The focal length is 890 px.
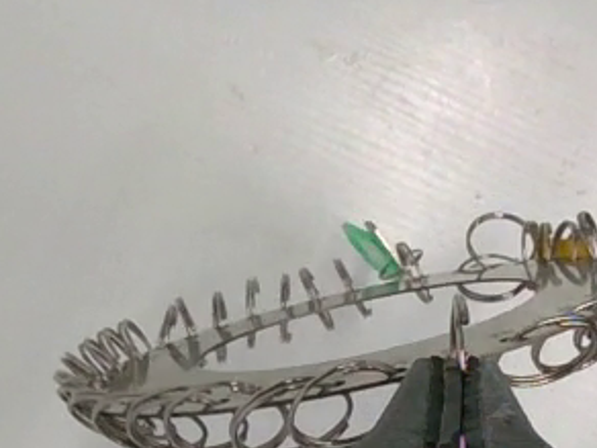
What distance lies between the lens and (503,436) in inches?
3.96

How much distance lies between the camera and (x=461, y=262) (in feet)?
1.299

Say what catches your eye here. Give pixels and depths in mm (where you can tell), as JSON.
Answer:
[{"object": "green key", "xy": [375, 252], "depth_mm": 397}, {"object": "yellow-orange key", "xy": [563, 244]}, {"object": "keyring", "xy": [268, 387]}]

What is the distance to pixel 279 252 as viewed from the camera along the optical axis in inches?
15.74

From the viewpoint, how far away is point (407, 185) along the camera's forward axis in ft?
1.307

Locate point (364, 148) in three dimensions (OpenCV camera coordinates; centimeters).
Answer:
(3.1, -3.3, 39.9)

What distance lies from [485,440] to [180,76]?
1.062ft

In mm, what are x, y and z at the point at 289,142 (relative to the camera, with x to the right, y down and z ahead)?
(-2, -35, 401)

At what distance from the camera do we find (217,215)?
1.316 feet

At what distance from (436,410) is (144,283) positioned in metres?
0.301

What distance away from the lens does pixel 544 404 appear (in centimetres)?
39.6

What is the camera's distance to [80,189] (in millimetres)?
404

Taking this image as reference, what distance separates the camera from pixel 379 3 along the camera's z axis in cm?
40.1

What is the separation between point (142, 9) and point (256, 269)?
12.1 cm

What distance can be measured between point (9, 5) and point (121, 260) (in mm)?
117
